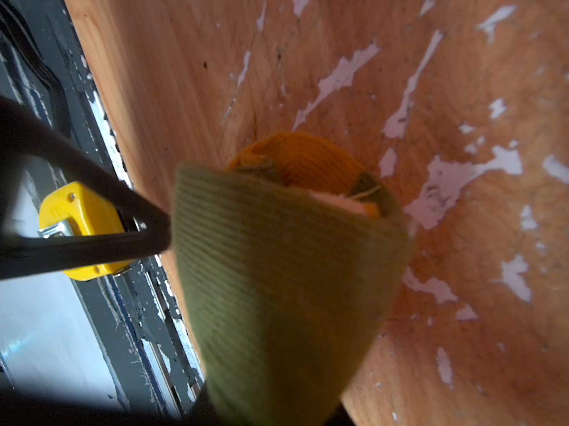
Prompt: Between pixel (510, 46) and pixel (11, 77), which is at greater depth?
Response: pixel (11, 77)

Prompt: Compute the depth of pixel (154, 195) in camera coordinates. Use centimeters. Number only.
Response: 13.1

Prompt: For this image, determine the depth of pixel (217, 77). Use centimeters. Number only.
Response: 9.8

